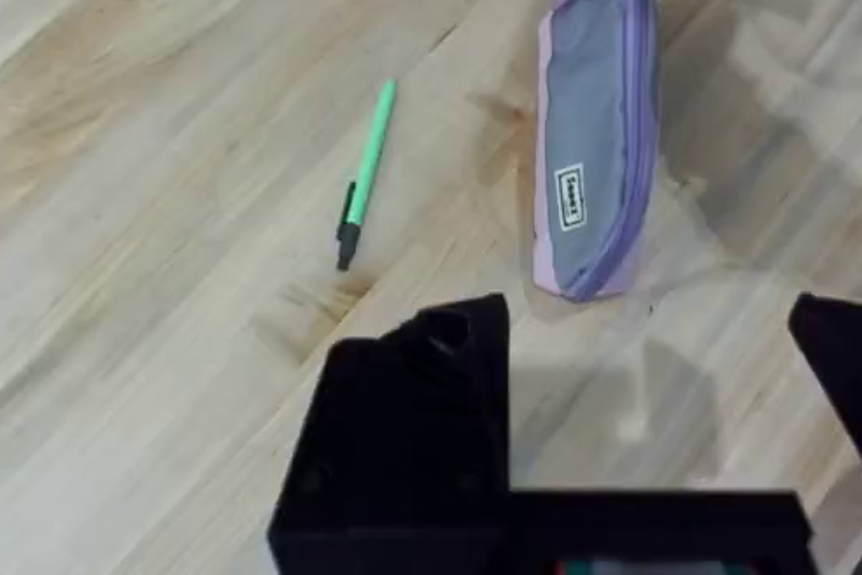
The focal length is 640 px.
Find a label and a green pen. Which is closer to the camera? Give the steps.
Label: pixel (570, 174), depth ≈ 39.8 cm
Green pen: pixel (360, 188), depth ≈ 44.7 cm
Depths: 39.8 < 44.7
Closer to the camera: label
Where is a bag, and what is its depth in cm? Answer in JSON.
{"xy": [598, 90], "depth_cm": 38.9}
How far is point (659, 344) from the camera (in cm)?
43.8
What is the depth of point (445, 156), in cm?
46.2
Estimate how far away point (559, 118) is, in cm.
41.1
